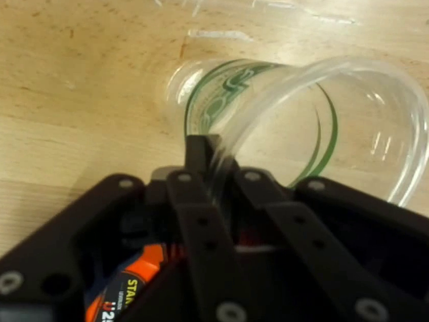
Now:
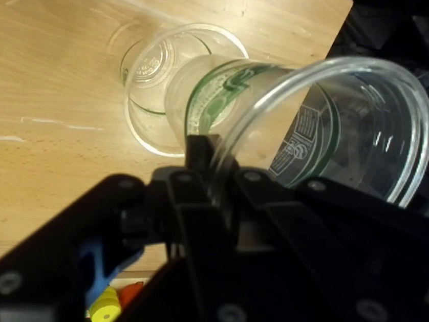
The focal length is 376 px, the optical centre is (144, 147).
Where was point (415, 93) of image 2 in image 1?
moved
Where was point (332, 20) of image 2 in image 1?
out of view
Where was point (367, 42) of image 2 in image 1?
out of view
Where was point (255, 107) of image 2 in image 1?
moved
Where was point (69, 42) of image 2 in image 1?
out of view
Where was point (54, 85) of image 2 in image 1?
out of view
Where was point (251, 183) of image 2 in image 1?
on the gripper
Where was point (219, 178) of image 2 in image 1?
on the gripper
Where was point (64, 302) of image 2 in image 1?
on the gripper
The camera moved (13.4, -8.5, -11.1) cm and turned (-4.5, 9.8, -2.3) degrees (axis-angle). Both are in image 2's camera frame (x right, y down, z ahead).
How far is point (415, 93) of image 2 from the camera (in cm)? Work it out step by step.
In image 1: it moved, so can't triangulate
Depth: about 16.2 cm
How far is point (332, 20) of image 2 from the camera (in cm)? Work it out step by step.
In image 1: out of view, so can't triangulate
Depth: about 38.5 cm
